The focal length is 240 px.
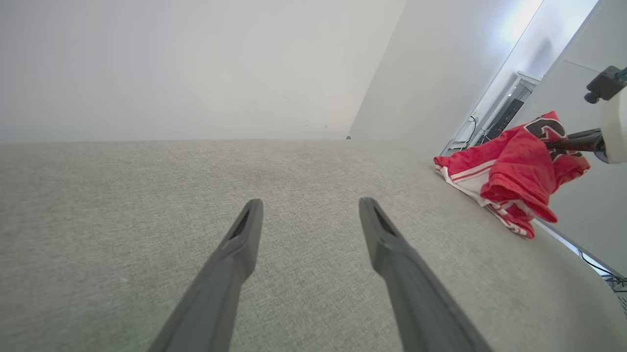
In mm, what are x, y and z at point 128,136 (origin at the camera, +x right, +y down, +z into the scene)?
(-291, -46, 371)

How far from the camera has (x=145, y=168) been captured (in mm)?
217

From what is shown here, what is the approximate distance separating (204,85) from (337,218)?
0.327 meters

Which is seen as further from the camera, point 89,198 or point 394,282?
point 89,198

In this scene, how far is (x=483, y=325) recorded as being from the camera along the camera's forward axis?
0.577 ft

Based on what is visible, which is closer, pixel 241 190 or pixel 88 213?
pixel 88 213

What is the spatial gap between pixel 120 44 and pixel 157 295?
33.8cm

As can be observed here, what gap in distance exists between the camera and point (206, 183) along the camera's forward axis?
221 mm

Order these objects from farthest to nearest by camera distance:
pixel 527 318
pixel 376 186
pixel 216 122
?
pixel 216 122 > pixel 376 186 > pixel 527 318

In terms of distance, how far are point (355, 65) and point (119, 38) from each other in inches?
17.99

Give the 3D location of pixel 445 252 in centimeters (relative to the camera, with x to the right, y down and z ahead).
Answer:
(12.9, 8.5, 23.3)

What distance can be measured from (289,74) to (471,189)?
395 millimetres

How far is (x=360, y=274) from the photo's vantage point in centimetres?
18.0

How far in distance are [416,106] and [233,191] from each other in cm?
84.4

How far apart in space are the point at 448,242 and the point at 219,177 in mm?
242

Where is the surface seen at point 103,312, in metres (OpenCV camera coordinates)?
(-0.108, 0.076, 0.117)

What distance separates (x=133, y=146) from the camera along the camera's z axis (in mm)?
242

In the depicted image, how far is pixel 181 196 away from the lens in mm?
198

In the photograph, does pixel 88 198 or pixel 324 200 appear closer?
pixel 88 198

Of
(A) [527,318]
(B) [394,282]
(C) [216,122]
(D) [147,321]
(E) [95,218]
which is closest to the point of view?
(B) [394,282]

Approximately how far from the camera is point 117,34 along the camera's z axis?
0.984 ft

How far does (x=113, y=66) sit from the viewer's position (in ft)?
1.035

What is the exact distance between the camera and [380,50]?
606mm
